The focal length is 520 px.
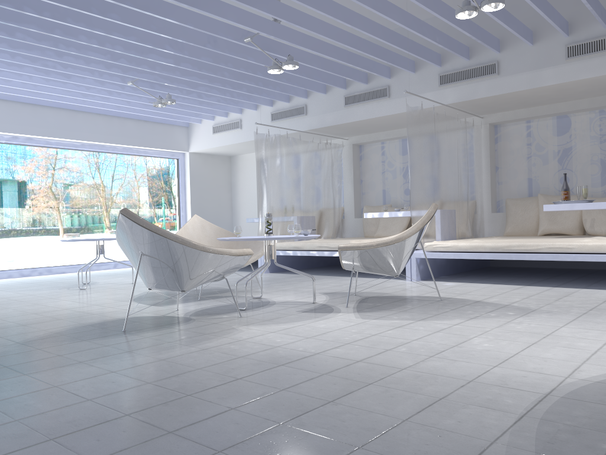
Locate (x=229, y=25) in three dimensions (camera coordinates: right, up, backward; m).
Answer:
(-0.72, 1.98, -5.14)

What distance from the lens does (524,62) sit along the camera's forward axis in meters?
5.65

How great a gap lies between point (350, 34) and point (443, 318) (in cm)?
337

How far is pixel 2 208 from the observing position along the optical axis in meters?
8.76

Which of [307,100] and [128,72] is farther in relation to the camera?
[307,100]

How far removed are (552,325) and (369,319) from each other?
1.07 meters

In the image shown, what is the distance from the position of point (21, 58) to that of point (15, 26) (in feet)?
2.54

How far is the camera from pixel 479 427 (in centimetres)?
156

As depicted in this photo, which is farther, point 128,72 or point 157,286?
point 128,72

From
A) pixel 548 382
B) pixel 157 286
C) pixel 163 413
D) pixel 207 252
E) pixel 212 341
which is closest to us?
pixel 163 413

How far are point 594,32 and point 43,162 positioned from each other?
8.56 m

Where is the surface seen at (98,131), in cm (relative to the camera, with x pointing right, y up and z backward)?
(-319, 150, -819)

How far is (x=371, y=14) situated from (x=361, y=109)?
1.25 m

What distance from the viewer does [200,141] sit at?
9.27 m

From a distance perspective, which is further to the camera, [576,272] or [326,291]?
[576,272]

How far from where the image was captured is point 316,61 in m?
6.14

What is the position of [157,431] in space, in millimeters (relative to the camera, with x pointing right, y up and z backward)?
(-446, -623, -1604)

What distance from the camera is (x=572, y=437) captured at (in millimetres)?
1469

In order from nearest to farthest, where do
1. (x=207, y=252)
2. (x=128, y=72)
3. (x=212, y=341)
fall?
1. (x=212, y=341)
2. (x=207, y=252)
3. (x=128, y=72)

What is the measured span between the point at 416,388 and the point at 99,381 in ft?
4.20

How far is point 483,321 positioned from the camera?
10.4 ft

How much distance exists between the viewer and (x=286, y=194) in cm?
730

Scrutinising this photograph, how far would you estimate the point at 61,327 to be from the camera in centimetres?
340
